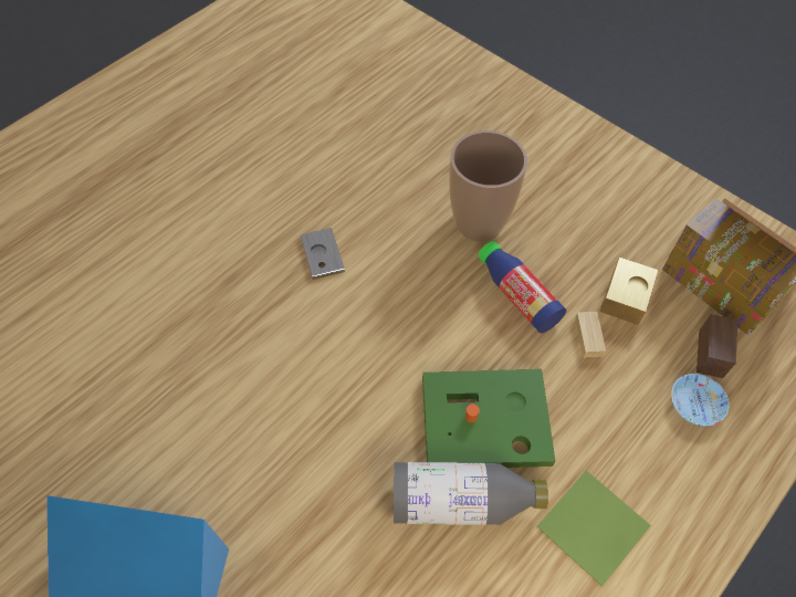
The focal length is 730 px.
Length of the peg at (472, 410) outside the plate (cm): 1.9 cm
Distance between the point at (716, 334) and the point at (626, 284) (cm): 12.2 cm
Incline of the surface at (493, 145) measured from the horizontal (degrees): 89 deg
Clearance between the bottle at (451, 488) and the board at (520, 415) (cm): 0.7 cm
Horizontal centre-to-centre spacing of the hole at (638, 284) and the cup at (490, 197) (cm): 22.8 cm
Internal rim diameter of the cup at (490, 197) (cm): 8.7 cm
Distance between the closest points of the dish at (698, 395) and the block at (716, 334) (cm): 1.0 cm
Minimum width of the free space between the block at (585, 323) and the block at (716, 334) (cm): 11.3 cm
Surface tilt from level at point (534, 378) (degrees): 0 deg
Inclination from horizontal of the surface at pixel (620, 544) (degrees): 0 deg
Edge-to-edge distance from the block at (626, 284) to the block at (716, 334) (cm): 7.3 cm
